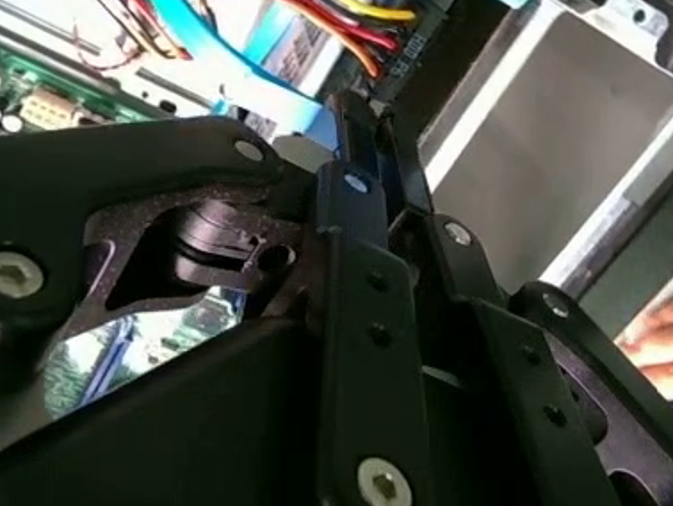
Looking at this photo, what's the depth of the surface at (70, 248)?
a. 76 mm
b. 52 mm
a

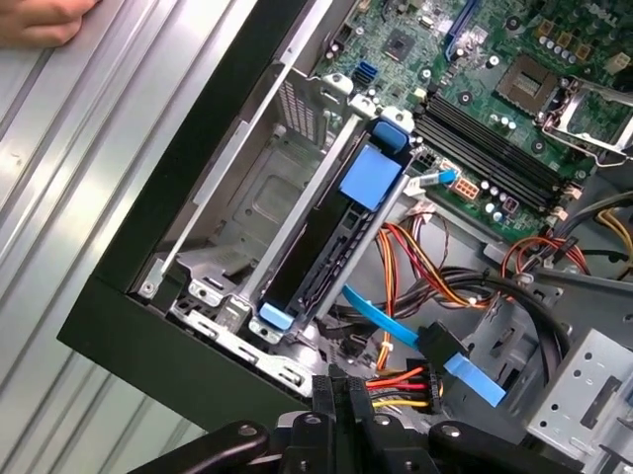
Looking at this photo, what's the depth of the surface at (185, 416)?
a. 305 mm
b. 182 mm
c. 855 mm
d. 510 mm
b

